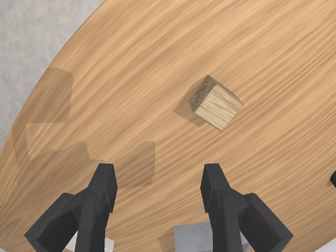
Is the cube at (215,103) farther from the camera than the bin at (194,243)?
A: Yes B: No
B
If you measured straight from the spot at pixel (211,119) to the bin at (194,243) with a ruler, what would you get?
A: 34.7 cm B: 54.5 cm C: 14.0 cm D: 22.1 cm
D
Tell me how far into the scene the spot at pixel (178,121) sits, measured from the camera.
A: 10.3 cm B: 21.0 cm
B
